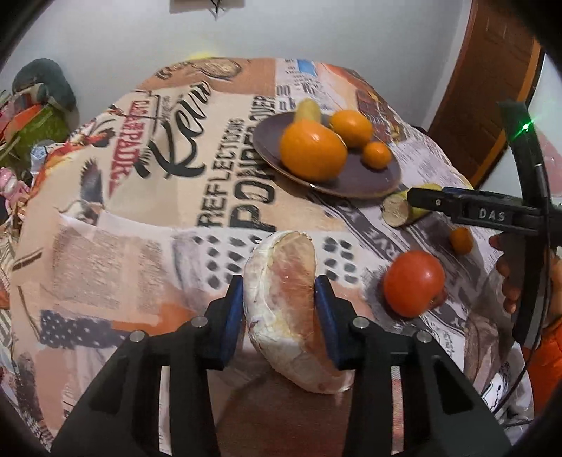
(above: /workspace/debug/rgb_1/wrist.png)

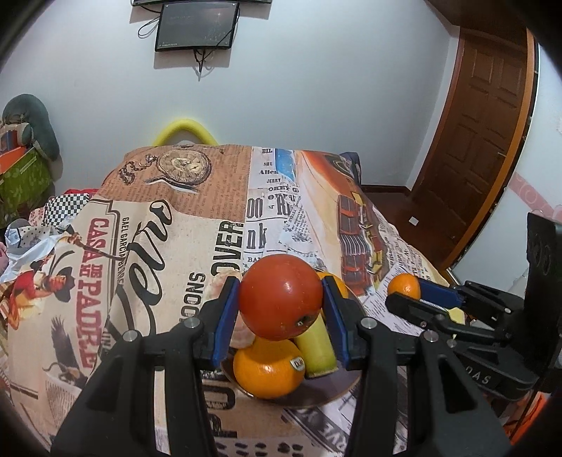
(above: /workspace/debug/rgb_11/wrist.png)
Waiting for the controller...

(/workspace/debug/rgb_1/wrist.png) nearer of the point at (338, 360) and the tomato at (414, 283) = point at (338, 360)
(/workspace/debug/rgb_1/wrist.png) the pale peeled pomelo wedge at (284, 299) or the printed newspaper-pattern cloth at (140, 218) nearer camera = pale peeled pomelo wedge
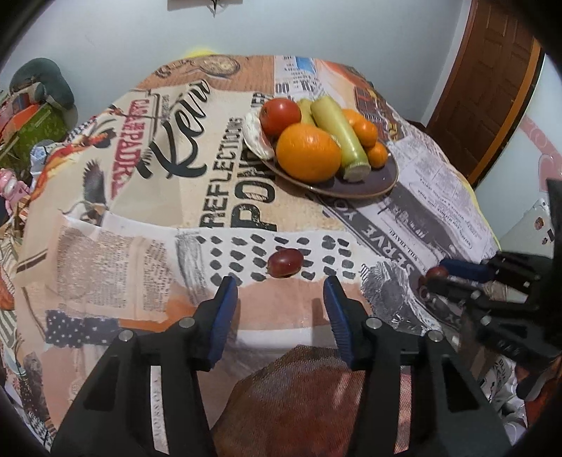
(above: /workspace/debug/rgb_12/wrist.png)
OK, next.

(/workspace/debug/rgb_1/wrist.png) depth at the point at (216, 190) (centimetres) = 20
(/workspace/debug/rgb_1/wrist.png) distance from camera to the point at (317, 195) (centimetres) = 22
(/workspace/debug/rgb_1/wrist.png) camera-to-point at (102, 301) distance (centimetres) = 11
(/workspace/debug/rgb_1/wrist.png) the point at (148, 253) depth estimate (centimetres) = 14
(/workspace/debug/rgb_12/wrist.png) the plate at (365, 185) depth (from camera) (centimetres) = 24
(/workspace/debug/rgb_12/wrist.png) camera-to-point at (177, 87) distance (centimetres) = 33
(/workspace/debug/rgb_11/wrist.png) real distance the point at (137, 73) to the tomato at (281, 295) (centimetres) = 129
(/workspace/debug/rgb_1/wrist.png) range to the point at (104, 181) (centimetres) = 19
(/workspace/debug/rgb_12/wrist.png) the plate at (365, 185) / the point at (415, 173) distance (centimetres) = 12
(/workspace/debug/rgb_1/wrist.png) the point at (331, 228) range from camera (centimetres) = 19
